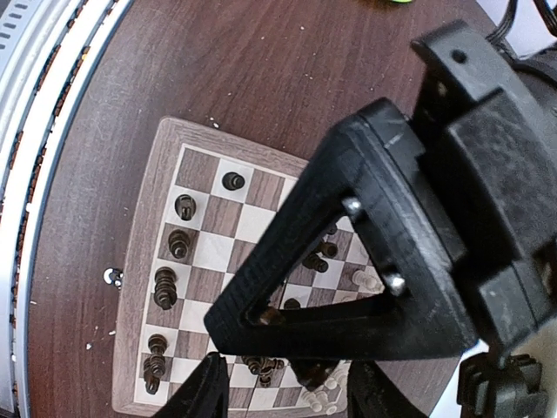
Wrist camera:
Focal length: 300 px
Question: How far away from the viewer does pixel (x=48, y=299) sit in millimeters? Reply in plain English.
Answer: Its depth is about 206 mm.

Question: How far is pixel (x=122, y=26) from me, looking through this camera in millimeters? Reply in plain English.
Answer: I'd estimate 208 mm.

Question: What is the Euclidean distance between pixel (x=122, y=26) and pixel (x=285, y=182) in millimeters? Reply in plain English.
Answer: They're about 213 mm apart.

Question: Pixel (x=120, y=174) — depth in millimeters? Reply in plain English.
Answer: It's roughly 226 mm from the lens.

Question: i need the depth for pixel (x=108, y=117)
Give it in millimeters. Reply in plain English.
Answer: Depth: 216 mm.

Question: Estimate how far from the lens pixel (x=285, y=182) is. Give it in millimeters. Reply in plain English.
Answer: Somewhere near 257 mm.

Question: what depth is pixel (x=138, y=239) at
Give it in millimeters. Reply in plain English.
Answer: 215 mm from the camera.

